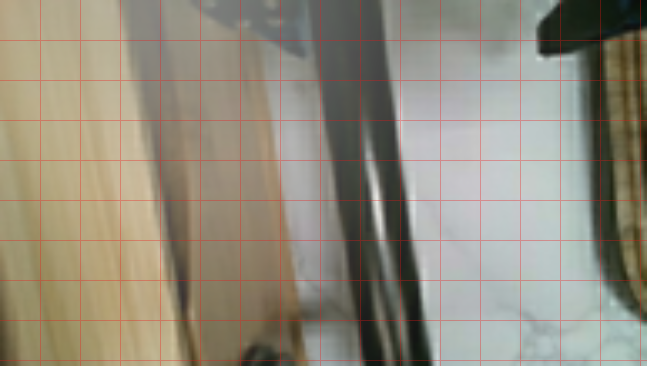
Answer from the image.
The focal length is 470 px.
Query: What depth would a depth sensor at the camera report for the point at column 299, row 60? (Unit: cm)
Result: About 21.8 cm.
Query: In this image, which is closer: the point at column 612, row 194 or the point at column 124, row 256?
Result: The closer one is the point at column 124, row 256.
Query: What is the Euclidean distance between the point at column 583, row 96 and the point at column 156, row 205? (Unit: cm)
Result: Straight line: 18.7 cm.
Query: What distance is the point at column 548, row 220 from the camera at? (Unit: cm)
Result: Depth: 21.5 cm.
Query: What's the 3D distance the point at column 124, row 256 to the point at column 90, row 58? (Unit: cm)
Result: I get 4.2 cm.
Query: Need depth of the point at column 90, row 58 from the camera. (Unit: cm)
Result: Its depth is about 9.6 cm.
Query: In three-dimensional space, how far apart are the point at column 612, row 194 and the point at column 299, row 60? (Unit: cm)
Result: They're about 14.8 cm apart.
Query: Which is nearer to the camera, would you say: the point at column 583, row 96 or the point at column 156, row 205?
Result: Pretty sure it's the point at column 156, row 205.
